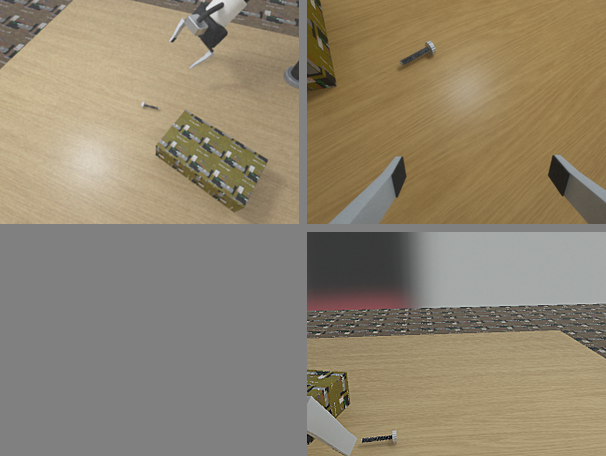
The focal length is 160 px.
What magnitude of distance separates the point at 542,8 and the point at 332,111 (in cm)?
40.4

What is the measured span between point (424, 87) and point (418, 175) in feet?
0.382

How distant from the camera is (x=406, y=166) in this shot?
19.9cm

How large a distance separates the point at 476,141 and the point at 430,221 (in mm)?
110

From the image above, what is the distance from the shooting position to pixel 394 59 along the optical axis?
0.761 ft

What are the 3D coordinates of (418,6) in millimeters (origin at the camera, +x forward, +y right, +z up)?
(264, -61, 171)

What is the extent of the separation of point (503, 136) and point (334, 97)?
0.226 meters

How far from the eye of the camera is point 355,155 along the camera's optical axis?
0.191 metres

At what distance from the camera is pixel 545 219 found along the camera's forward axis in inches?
8.47

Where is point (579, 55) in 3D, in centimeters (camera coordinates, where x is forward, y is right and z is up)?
(31.0, 24.1, 11.1)

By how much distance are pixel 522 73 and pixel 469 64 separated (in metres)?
0.092

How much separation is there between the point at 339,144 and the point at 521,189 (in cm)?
23.6

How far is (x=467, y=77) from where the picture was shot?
247 millimetres

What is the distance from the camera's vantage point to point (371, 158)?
194 millimetres

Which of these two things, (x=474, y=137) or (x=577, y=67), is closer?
(x=474, y=137)

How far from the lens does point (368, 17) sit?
241 millimetres

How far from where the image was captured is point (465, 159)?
215 millimetres

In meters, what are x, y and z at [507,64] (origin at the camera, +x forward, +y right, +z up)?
(0.270, 0.086, 0.080)

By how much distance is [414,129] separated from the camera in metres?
0.212
